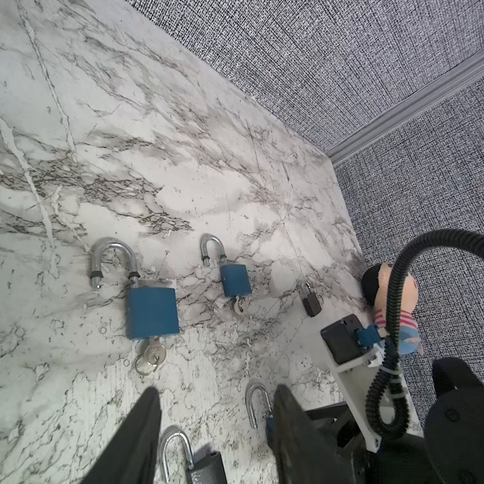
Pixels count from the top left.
If the gripper and the blue block at column 152, row 316 were listed in the camera's left-to-right order, would the blue block at column 152, row 316 come first? yes
Going to the blue lock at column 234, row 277 after the blue block at column 152, row 316, would the gripper head left or right? right
